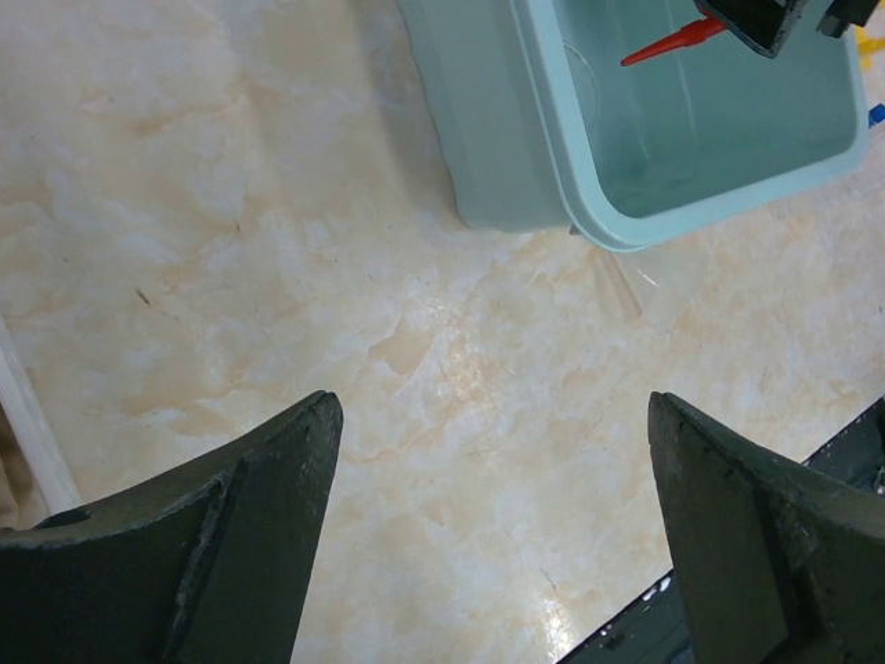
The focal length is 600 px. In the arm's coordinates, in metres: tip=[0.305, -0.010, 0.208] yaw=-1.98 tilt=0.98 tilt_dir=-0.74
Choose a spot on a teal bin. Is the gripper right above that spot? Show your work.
Teal bin: pixel (627, 152)
Spot straight below the gripper: (332, 378)
Offset right in the picture: about 0.206 m
Offset up in the picture: about 0.158 m
Picture right, in the arm's axes = (cos(yaw), sin(yaw)) = (cos(-1.98), sin(-1.98)) = (-0.398, -0.917)
Picture up, in the arm's axes = (-sin(yaw), cos(yaw)) = (0.917, -0.398)
Move = offset right * picture right + offset up * picture up = 0.206 * (-0.398, -0.917) + 0.158 * (0.917, -0.398) = (0.063, -0.252) m
Target = tip + move = (0.305, -0.010) + (0.063, -0.252) = (0.368, -0.262) m
Distance to move = sqrt(0.063^2 + (-0.252)^2) = 0.260 m
Lined up (within 0.02 m)? 0.260 >= 0.02, so no
